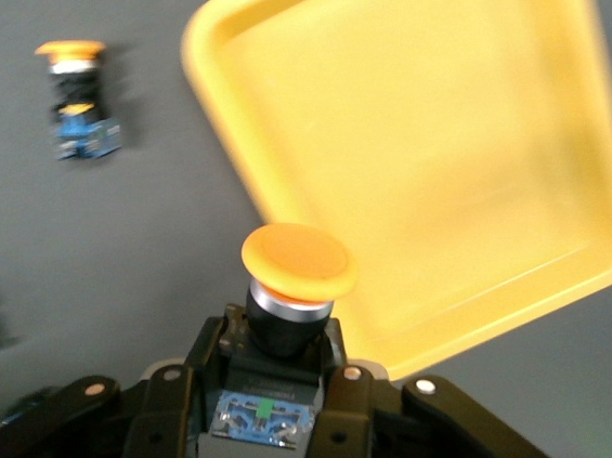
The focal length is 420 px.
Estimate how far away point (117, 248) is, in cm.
34.4
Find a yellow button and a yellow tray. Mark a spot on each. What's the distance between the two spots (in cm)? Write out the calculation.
Yellow button: at (299, 262), depth ≈ 13.4 cm
Yellow tray: at (407, 95), depth ≈ 32.1 cm
Gap in the image plane ≈ 13.2 cm
Depth gap = 32.1 − 13.4 = 18.7 cm
Distance = √(gap in the image plane² + depth gap²) = √(13.2² + 18.7²) = 22.9 cm
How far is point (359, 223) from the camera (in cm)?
34.8
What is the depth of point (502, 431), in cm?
9.2
